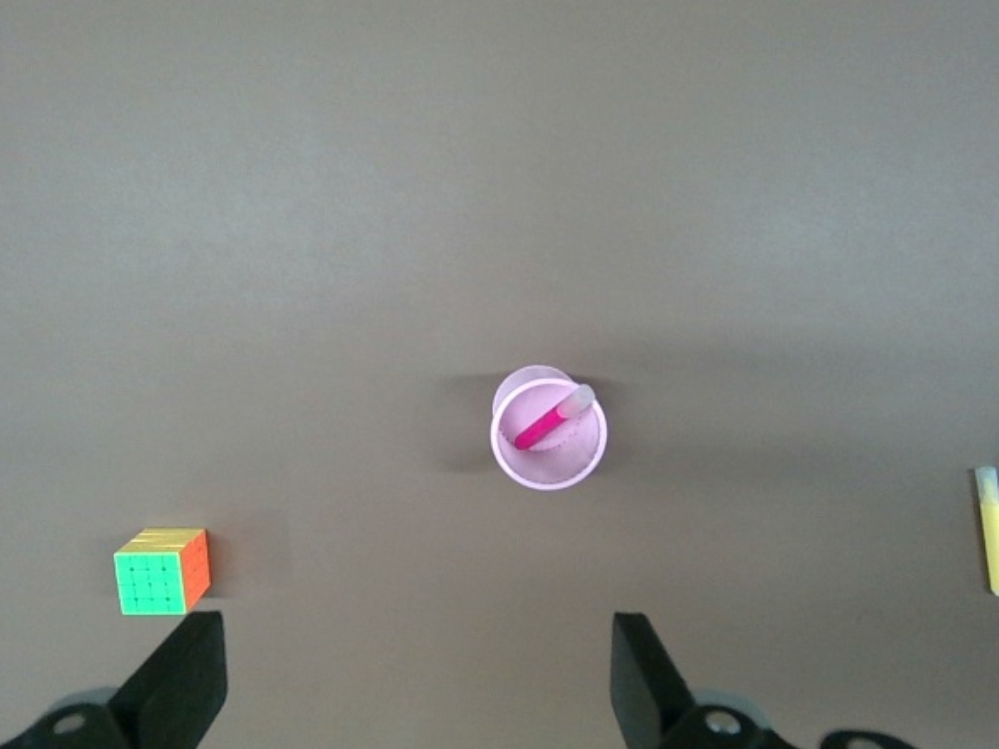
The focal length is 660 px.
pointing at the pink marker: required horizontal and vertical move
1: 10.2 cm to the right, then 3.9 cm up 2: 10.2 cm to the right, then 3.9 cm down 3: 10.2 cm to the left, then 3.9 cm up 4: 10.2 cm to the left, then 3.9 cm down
1

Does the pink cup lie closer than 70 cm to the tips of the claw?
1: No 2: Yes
2

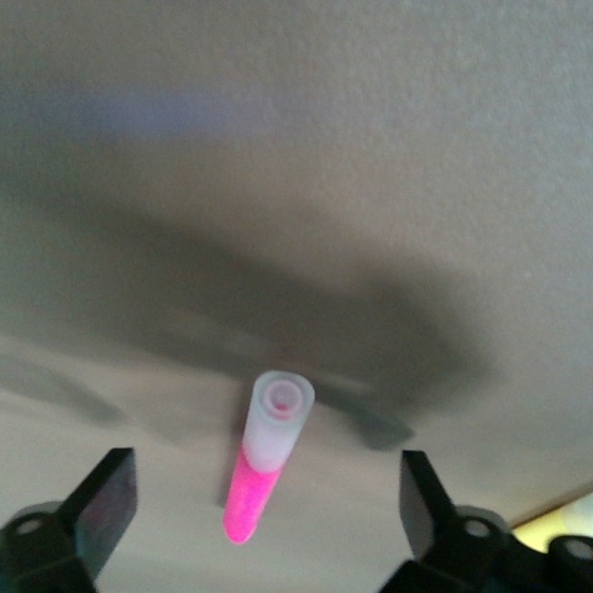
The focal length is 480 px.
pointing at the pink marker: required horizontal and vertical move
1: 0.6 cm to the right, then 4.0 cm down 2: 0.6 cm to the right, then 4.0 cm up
2

